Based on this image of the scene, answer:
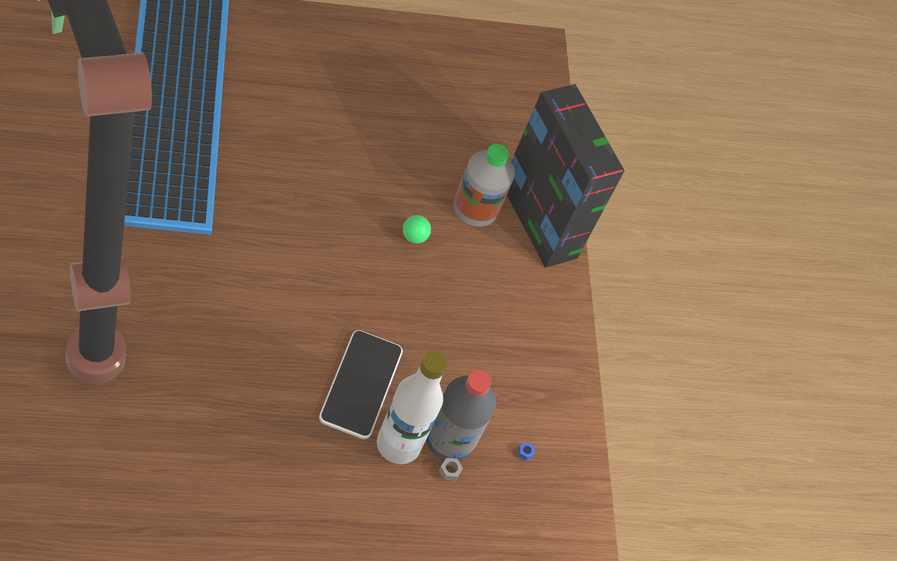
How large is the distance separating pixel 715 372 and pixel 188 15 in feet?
4.871

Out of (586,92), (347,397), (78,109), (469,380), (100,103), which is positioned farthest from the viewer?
(586,92)

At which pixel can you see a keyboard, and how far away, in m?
(178, 116), 2.281 m

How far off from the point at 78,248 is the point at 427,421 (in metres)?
0.545

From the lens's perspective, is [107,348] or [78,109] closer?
[107,348]

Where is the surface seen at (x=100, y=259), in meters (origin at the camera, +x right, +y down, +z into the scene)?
(-0.396, -0.024, 1.824)

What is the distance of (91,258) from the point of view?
5.994 feet

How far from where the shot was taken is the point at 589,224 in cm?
223.6

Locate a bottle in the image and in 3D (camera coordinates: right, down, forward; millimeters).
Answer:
(484, 186), at (50, -131, 2233)

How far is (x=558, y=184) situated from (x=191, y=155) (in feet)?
1.697

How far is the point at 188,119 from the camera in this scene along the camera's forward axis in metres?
2.283

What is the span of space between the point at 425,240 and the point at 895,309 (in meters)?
1.645

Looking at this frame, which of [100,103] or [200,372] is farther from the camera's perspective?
[200,372]

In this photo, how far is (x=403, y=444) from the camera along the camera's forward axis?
6.707 feet

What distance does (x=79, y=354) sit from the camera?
2039 millimetres

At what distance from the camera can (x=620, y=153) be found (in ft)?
11.835

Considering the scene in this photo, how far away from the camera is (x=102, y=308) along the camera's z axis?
1.924 metres

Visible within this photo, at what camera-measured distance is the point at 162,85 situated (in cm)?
230.6

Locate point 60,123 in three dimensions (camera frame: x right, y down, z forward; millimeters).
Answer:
(-546, -221, 2253)
